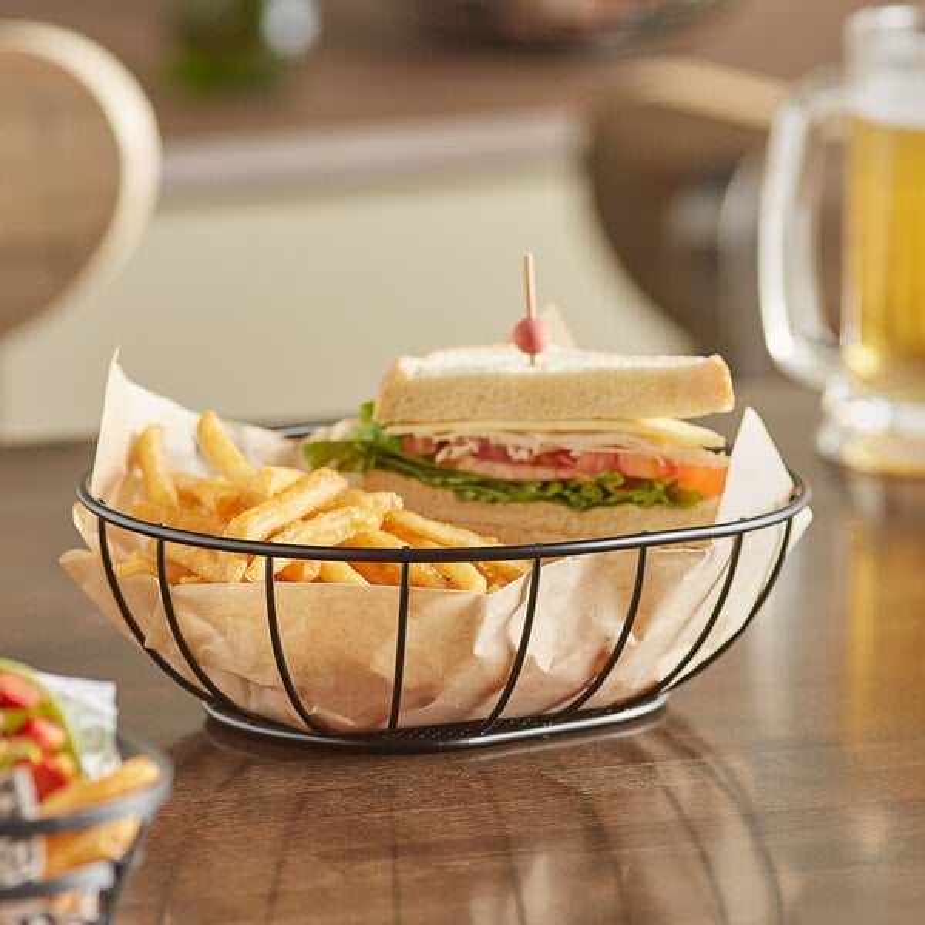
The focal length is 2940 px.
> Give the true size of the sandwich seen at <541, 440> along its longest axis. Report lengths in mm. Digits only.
138
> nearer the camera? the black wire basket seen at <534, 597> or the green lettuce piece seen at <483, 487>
black wire basket
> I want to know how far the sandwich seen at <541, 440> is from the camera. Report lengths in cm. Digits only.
97.4
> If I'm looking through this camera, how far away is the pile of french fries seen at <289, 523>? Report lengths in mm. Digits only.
898
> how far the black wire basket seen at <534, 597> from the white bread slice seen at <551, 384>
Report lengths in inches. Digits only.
5.3
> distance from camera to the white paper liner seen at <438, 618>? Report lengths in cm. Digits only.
85.8
